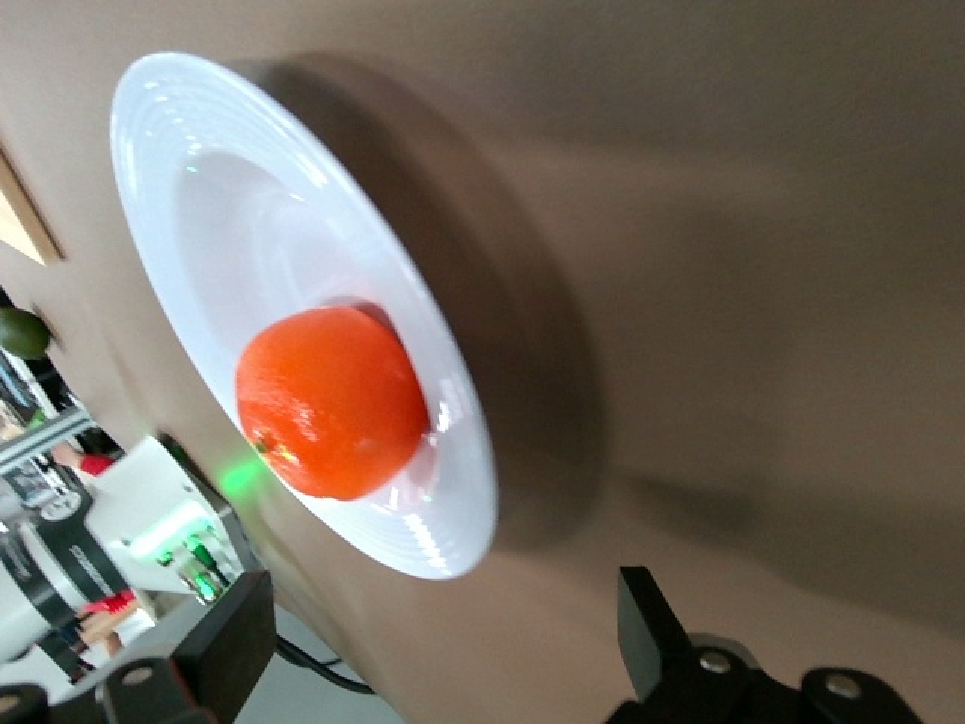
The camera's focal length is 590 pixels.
(1) Gripper fingertips to the orange at x=326, y=385, straight line: at most 0.13 m? Write 1 for yes and 0 for no.
Solution: 1
(2) Toward which side of the image, left or right, must the plate at x=257, y=230 move to be horizontally centred?
Solution: right
(3) Would the gripper's fingertips be past the plate at x=257, y=230 after a 0.039 m push forward? Write 1 for yes and 0 for no.
Solution: 0
